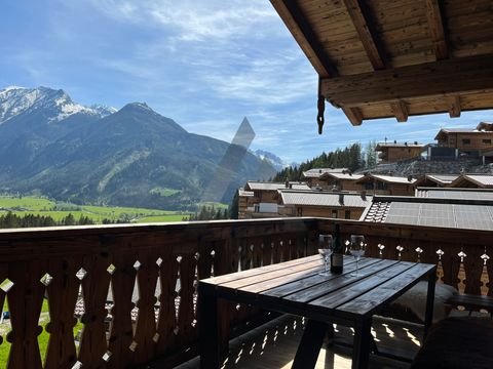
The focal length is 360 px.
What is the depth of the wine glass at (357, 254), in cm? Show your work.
Opposite edges: (359, 235), (356, 273)
True size: about 24.8 cm
Size in pixels = sqrt((359 - 356)^2 + (273 - 235)^2) = 38 px
Depth = focal length * true size / size in pixels = 360 * 24.8 / 38 = 234.9 cm
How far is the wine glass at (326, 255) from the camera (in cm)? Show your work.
Opposite edges: (326, 234), (324, 271)
True size: about 24.3 cm
Size in pixels = sqrt((326 - 324)^2 + (271 - 234)^2) = 37 px
Depth = focal length * true size / size in pixels = 360 * 24.3 / 37 = 236.4 cm
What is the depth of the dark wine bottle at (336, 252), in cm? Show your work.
Opposite edges: (336, 223), (336, 274)
True size: about 31.2 cm
Size in pixels = 274 - 223 = 51 px
Depth = focal length * true size / size in pixels = 360 * 31.2 / 51 = 220.2 cm
